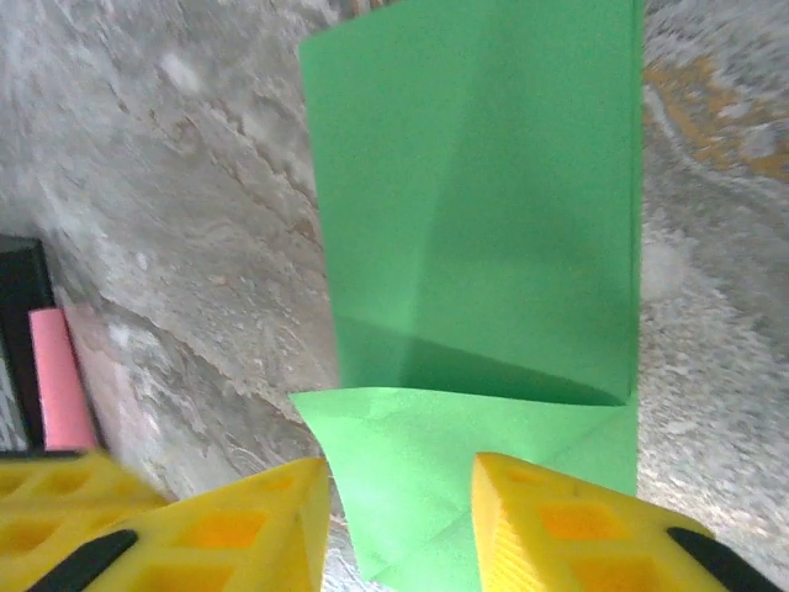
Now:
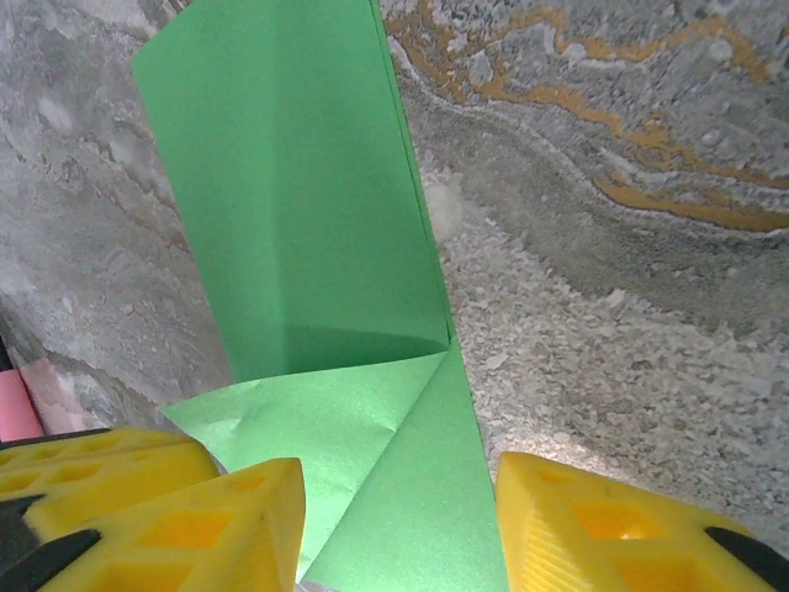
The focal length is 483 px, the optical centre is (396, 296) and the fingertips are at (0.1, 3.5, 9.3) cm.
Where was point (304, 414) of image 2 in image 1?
[438, 430]
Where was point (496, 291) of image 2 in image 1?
[703, 361]
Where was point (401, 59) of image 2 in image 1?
[654, 112]
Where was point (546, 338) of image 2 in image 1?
[753, 419]
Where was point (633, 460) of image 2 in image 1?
out of view
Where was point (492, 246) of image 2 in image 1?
[713, 317]
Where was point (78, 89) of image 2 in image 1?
[217, 54]
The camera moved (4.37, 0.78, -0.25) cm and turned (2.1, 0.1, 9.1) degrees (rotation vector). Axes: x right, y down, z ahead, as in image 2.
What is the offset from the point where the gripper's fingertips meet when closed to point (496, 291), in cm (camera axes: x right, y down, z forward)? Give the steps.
In image 1: (703, 361)
Lens distortion: small
With the camera's turn undone = (703, 361) rotated by (-2.1, -0.1, -9.1) degrees = (711, 329)
Disparity in x = 711 - 496 = 215 px
Pixels from centre = 711 - 396 = 315 px
Depth = (focal length * move right - pixels from centre * move ahead) / disparity = (483 * 4.37 - 315 * (-0.25)) / 215 = (2110.71 - (-78.75)) / 215 = 2189.46 / 215 = 10.2 cm
Right of the camera = (x - centre x) * depth / focal length = (496 - 396) * 10.2 / 483 = 2.1 cm
Down from the camera = (y - centre y) * depth / focal length = (291 - 296) * 10.2 / 483 = -0.1 cm
From the fingertips = (right, down, depth) - fingertips = (2.1, -0.1, 10.2) - (0.1, 3.5, 9.3) = (2.0, -3.6, 0.9) cm
Between the fingers? no
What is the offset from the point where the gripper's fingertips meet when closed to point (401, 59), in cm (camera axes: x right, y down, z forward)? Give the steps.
In image 1: (654, 112)
Lens distortion: small
With the camera's turn undone = (654, 112) rotated by (-2.1, -0.1, -9.1) degrees = (619, 94)
Disparity in x = 619 - 401 = 218 px
Pixels from centre = 619 - 396 = 223 px
Depth = (focal length * move right - pixels from centre * move ahead) / disparity = (483 * 4.37 - 223 * (-0.25)) / 218 = (2110.71 - (-55.75)) / 218 = 2166.46 / 218 = 9.9 cm
Right of the camera = (x - centre x) * depth / focal length = (401 - 396) * 9.9 / 483 = 0.1 cm
Down from the camera = (y - centre y) * depth / focal length = (59 - 296) * 9.9 / 483 = -4.9 cm
From the fingertips = (right, down, depth) - fingertips = (0.1, -4.9, 9.9) - (0.1, 3.5, 9.3) = (0.0, -8.4, 0.6) cm
Between the fingers? no
